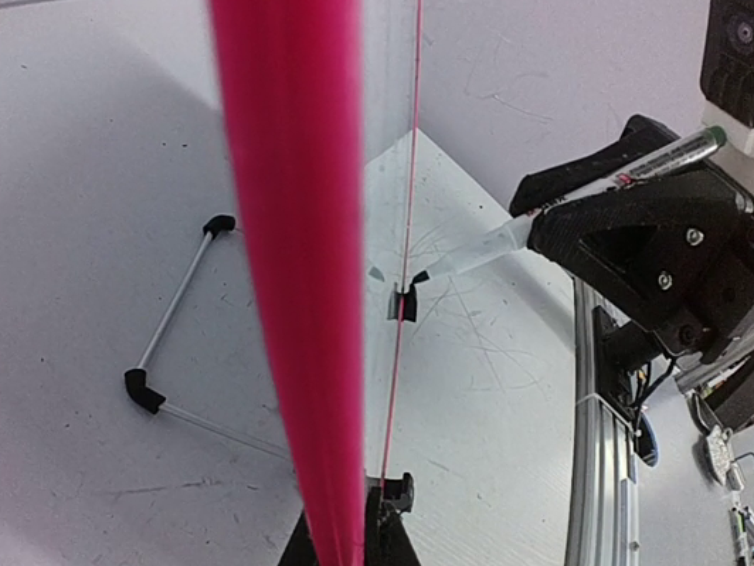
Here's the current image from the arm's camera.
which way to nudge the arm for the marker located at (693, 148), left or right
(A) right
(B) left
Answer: A
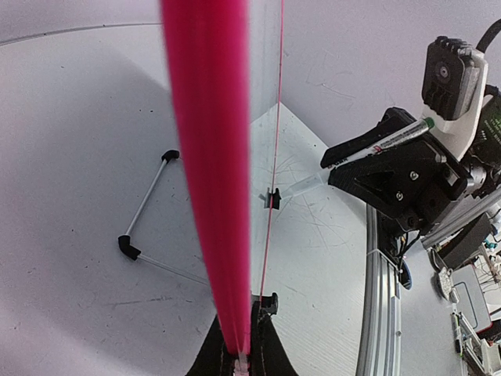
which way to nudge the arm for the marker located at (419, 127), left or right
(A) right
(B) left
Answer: A
